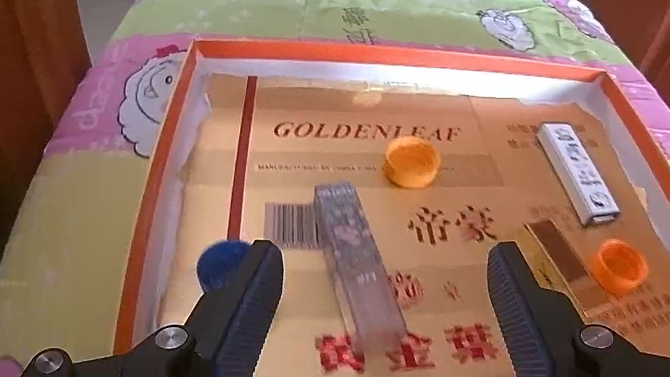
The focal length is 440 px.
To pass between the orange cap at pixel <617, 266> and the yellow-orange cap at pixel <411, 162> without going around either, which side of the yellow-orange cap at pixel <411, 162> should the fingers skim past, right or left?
right
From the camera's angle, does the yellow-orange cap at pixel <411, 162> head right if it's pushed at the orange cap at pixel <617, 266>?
yes
